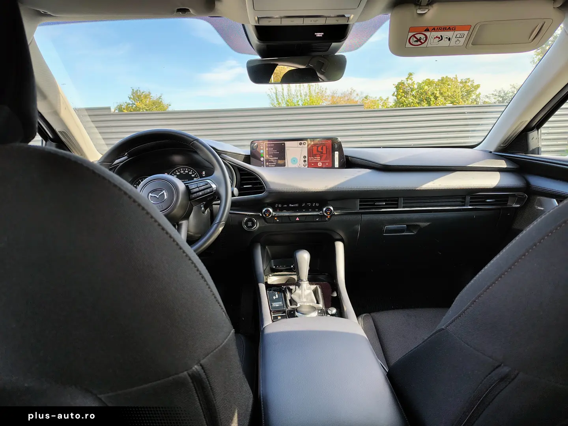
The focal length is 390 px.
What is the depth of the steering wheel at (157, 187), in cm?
105.9
